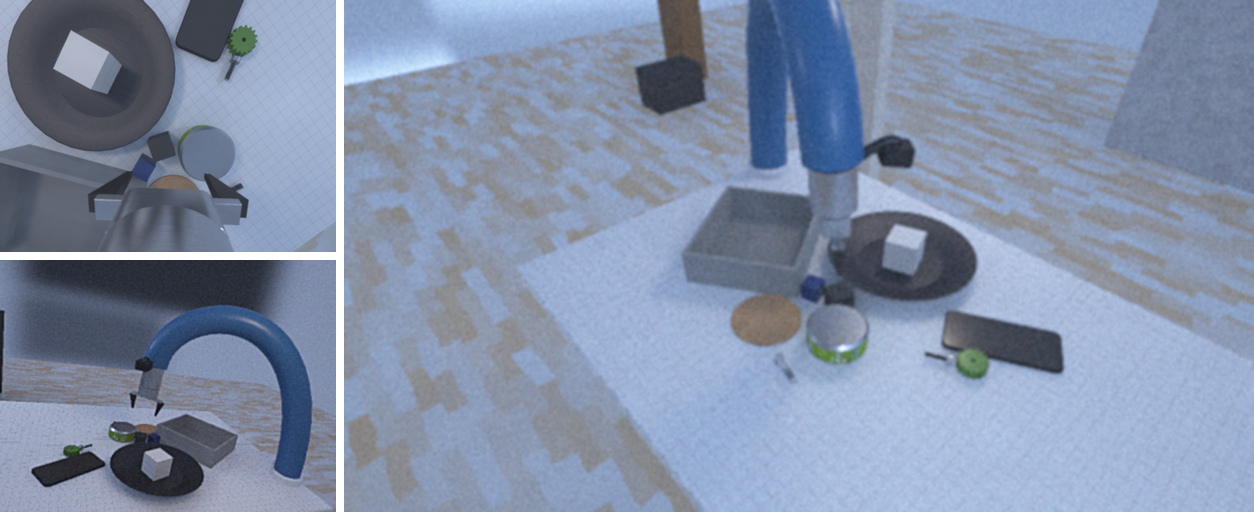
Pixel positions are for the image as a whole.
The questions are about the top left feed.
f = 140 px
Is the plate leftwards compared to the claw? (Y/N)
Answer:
Y.
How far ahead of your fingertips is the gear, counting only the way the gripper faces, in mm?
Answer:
Ignoring sideways offset, the gear is ahead of the fingertips along the gripper's axis by 102mm.
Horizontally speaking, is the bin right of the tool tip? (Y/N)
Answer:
N.
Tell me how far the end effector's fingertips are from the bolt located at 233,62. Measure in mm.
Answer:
The bolt located at 233,62 sits 194mm from the gripper's fingertips.
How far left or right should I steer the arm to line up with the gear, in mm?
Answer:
The sideways correction needed to align the end effector with the gear is 109mm to the right.
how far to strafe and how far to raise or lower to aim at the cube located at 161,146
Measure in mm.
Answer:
In the wrist camera view, aligning the jaws with the cube located at 161,146 takes a move of 11mm to the left and 6mm up.
